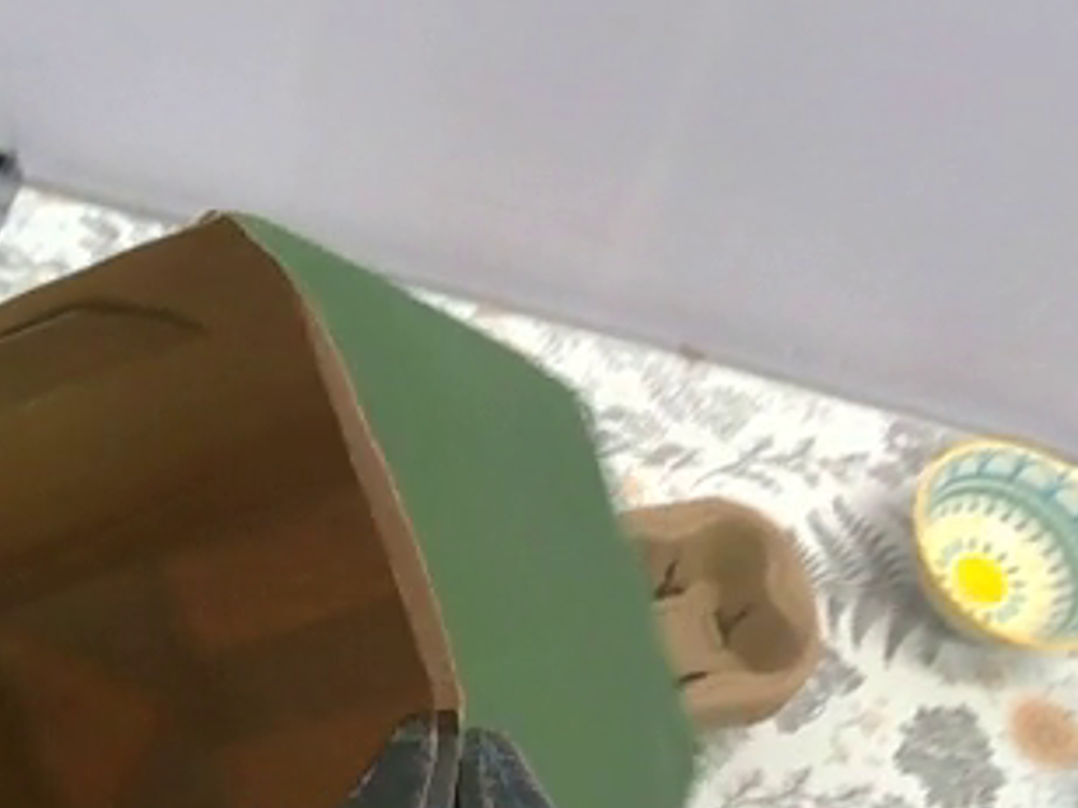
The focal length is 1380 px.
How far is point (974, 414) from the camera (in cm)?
80.9
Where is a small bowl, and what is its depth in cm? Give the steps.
Position in the image: (1023, 540)
Edges: (998, 636), (1049, 458)
Apparent size = √((1049 − 998)² + (636 − 458)²) = 185 px
Actual size ≈ 10.0 cm
Depth = focal length × actual size / apparent size = 1380 × 10.0 / 185 = 74.6 cm
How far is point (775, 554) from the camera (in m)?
0.644
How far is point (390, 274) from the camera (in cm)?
79.4
